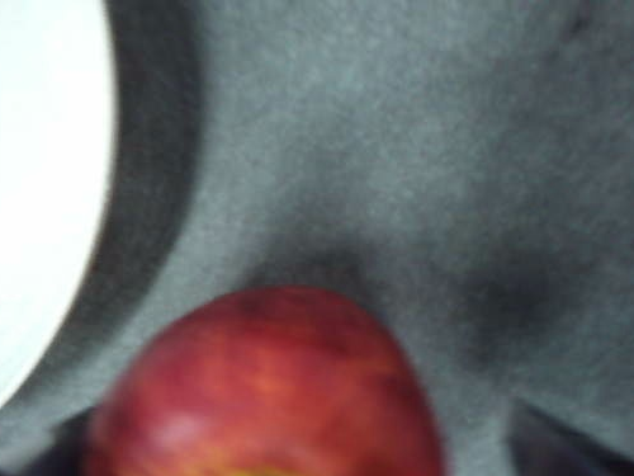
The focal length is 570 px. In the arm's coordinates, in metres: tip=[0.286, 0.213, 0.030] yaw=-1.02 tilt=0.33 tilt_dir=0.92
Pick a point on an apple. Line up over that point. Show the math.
Apple: pixel (264, 443)
Going straight down, the gripper lands at: (315, 413)
Offset right in the picture ≈ -0.003 m
Offset up in the picture ≈ 0.005 m, ignoring height (the point only appears below the landing spot because of the viewpoint)
Picture right, in the arm's axes = (cos(yaw), sin(yaw)) = (cos(-1.02), sin(-1.02)) = (0.523, -0.852)
Picture up, in the arm's axes = (-sin(yaw), cos(yaw)) = (0.852, 0.523)
Move = offset right * picture right + offset up * picture up = -0.003 * (0.523, -0.852) + 0.005 * (0.852, 0.523) = (0.003, 0.005) m
Target = tip + move = (0.286, 0.213) + (0.003, 0.005) = (0.289, 0.218) m
Length of the move = sqrt(0.003^2 + 0.005^2) = 0.006 m
Already lined up (within 0.02 m)? 0.006 < 0.02, so yes
